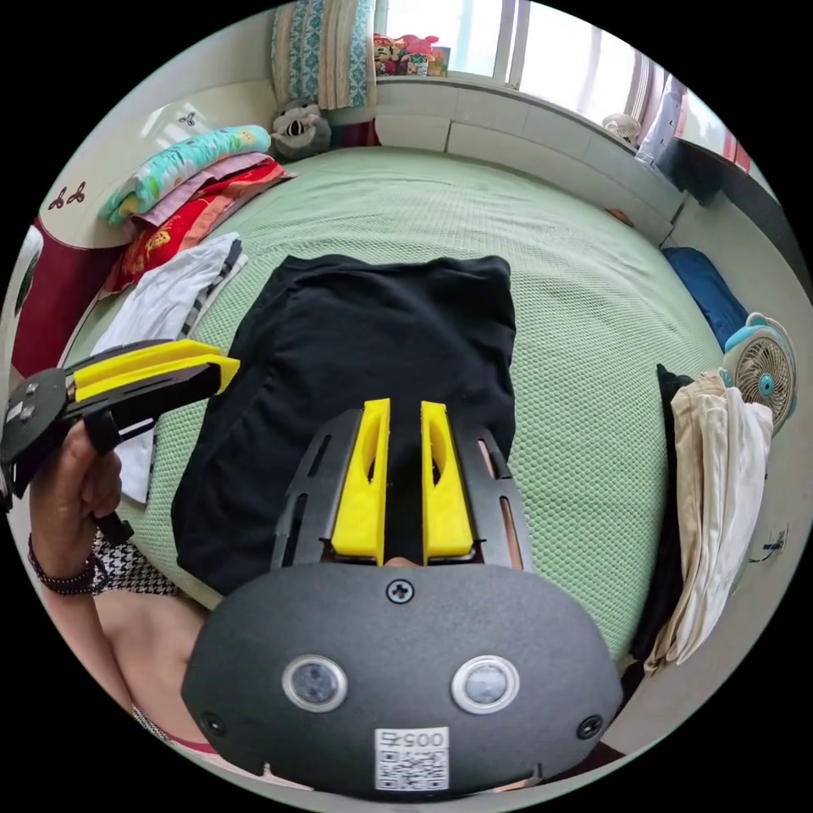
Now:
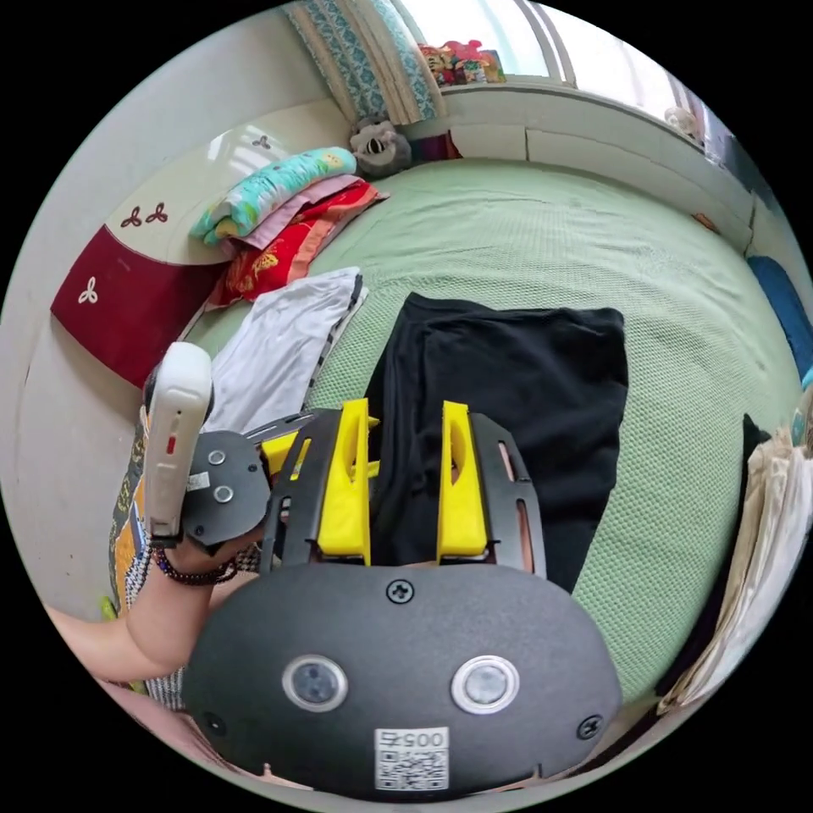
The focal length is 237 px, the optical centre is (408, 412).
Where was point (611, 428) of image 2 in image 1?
[500, 373]
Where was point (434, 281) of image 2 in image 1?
[314, 244]
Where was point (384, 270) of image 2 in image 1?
[268, 239]
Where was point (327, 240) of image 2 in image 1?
[223, 217]
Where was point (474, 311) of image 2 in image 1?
[346, 263]
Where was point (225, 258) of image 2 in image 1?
[126, 240]
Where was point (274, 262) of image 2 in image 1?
[167, 239]
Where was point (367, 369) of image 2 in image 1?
[230, 333]
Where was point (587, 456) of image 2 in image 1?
[477, 405]
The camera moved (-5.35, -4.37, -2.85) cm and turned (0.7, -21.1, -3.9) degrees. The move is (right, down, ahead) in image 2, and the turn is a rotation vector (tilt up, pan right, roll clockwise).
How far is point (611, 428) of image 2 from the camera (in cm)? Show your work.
In image 1: (500, 373)
Lens distortion: too large to triangulate
Estimated depth ≈ 19.3 cm
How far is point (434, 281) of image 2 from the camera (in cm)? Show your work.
In image 1: (314, 244)
Lens distortion: too large to triangulate
Estimated depth ≈ 36.3 cm
